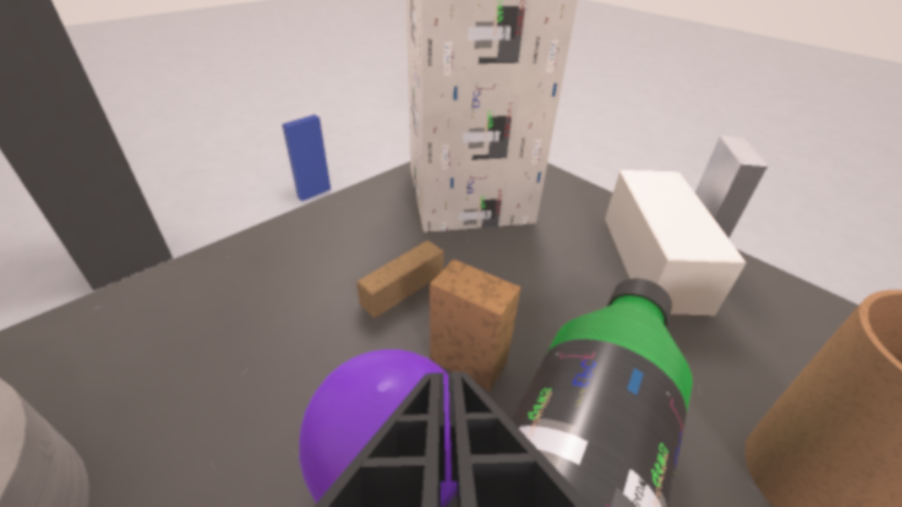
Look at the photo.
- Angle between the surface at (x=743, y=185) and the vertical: 0°
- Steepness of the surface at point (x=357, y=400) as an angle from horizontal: 16°
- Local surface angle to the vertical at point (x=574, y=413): 73°
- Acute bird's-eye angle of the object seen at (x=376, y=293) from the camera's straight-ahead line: 43°
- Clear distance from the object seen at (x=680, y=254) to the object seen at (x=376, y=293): 12 cm
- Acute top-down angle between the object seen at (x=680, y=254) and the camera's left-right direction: 89°
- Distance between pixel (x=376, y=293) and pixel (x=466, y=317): 7 cm
